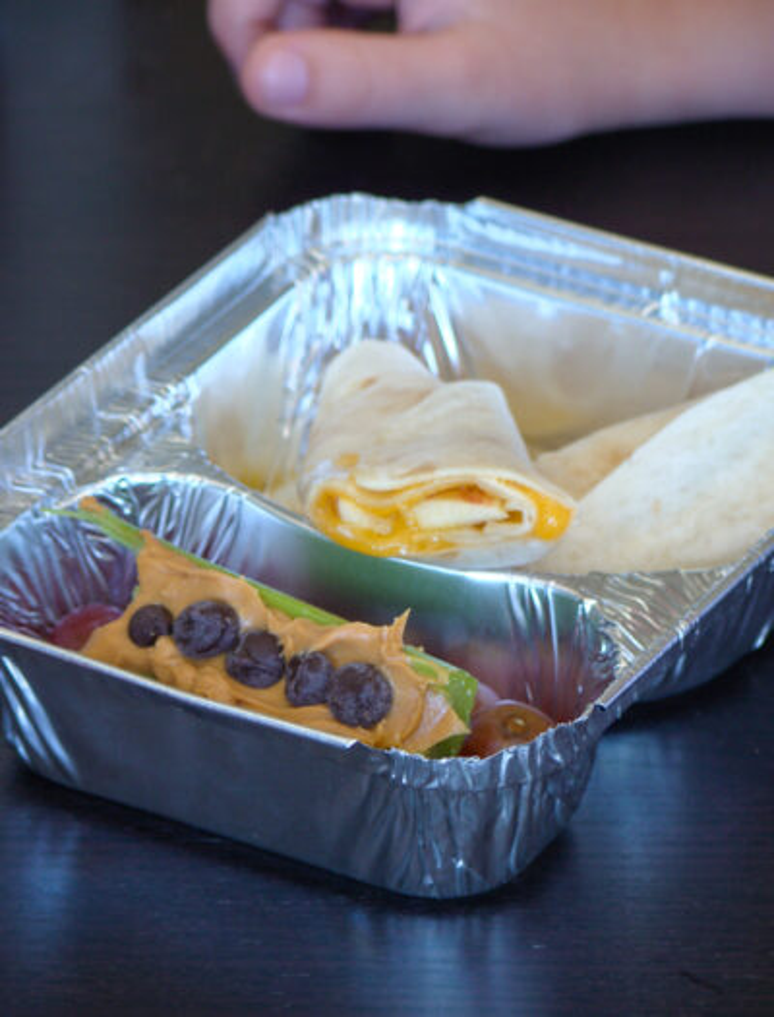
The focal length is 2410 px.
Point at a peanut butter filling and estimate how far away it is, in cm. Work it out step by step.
Location: (297, 638)
Opposite edges: (130, 607), (463, 723)
Size in pixels = sqrt((463 - 130)^2 + (723 - 607)^2) = 353 px
Actual size: about 7.3 cm
Depth = focal length * actual size / size in pixels = 2410 * 7.3 / 353 = 49.8 cm
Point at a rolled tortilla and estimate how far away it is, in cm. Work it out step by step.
Location: (424, 465)
Opposite edges: (318, 407), (556, 539)
Size in pixels = sqrt((556 - 318)^2 + (539 - 407)^2) = 272 px
Actual size: about 6.4 cm
Depth = focal length * actual size / size in pixels = 2410 * 6.4 / 272 = 56.7 cm
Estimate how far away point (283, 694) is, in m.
0.49
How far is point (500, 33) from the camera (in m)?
0.72
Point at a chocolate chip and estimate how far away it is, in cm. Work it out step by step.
Location: (360, 696)
Opposite edges: (333, 677), (386, 713)
Size in pixels = sqrt((386 - 333)^2 + (713 - 677)^2) = 64 px
Actual size: about 1.3 cm
Depth = focal length * actual size / size in pixels = 2410 * 1.3 / 64 = 49.0 cm
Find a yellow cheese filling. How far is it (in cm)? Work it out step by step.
Location: (411, 512)
Opposite edges: (312, 520), (571, 512)
Size in pixels = sqrt((571 - 312)^2 + (520 - 512)^2) = 259 px
Actual size: about 6.1 cm
Depth = focal length * actual size / size in pixels = 2410 * 6.1 / 259 = 56.8 cm
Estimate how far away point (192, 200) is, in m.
0.76
